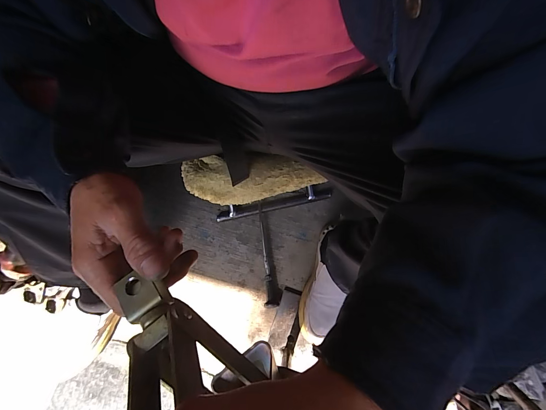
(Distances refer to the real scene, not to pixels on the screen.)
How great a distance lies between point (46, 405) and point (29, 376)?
0.070 meters

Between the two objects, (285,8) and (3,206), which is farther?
(3,206)

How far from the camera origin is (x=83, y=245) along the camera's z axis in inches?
8.57

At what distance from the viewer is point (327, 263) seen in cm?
57.4

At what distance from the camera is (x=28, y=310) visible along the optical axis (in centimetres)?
60.6

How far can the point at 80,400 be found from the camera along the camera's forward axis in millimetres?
557

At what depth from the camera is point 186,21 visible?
0.252 metres

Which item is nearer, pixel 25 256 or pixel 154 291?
pixel 154 291

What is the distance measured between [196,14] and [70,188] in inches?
6.99

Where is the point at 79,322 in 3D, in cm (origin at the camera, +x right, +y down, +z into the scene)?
(-39.0, 23.7, 57.6)

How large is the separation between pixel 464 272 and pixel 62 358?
71.6 cm

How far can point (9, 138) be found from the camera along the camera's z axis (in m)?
0.240

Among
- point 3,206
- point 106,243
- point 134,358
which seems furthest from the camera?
point 3,206

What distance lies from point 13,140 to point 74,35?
0.361ft

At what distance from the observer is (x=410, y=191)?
221mm

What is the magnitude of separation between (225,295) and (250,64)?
0.503m

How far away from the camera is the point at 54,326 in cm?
59.2

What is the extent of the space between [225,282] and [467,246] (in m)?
0.574

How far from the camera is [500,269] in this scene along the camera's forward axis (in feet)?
0.459

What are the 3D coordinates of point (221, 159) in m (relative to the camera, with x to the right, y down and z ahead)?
(-0.087, -0.077, 0.480)

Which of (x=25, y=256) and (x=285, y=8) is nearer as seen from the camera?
(x=285, y=8)

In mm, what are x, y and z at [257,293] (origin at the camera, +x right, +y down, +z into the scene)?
(-34, 199, 645)

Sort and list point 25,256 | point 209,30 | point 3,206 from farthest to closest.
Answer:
point 25,256, point 3,206, point 209,30
